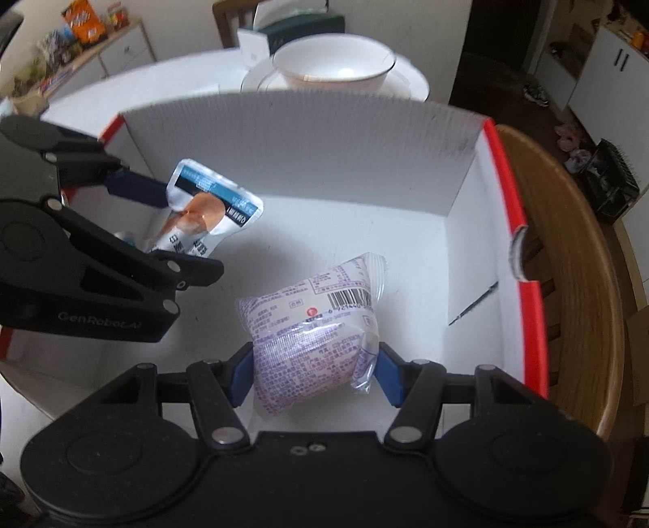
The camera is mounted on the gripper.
Now find how far the spot at pixel (250, 272) is from the purple-printed bag seen at (313, 336). [millimetres] A rough figure will do. Answer in a sentence.
The direct distance between the purple-printed bag seen at (313, 336) and the spot at pixel (250, 272) works out to 120 mm.
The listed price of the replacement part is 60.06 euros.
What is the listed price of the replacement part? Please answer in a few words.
60.06 euros
Are the camera and the spot at pixel (250, 272) separated by more than 100 mm? True or false?
True
What distance is the purple-printed bag seen at (313, 336) from the camera at, in millimetres? A rough figure will do. Answer in a sentence.
The depth of the purple-printed bag seen at (313, 336) is 125 mm.
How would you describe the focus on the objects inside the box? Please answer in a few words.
Reasonably sharp and clear.
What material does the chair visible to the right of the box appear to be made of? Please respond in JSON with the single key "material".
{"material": "wood"}
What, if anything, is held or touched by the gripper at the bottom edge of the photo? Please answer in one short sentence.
The gripper's jaws are positioned around a small plastic packet with purple print.
